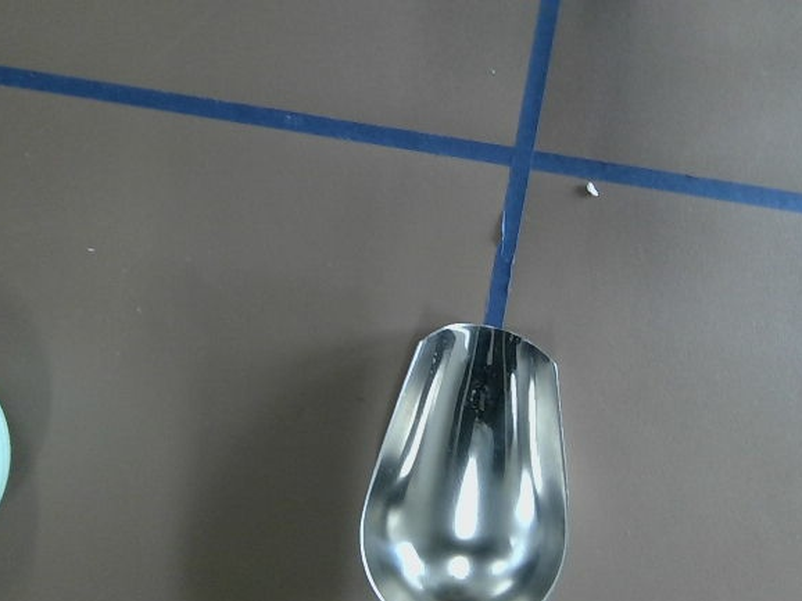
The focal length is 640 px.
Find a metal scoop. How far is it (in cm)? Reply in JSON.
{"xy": [464, 514], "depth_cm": 31.2}
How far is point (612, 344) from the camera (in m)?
0.334
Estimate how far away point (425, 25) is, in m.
0.328
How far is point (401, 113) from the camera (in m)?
0.330
